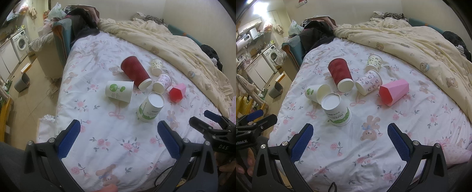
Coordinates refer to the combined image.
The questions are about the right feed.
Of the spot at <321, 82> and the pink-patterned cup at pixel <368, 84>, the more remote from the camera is the spot at <321, 82>.
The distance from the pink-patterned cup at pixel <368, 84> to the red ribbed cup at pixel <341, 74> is 4.1 inches.
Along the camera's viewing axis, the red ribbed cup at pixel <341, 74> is 12.3 inches out.
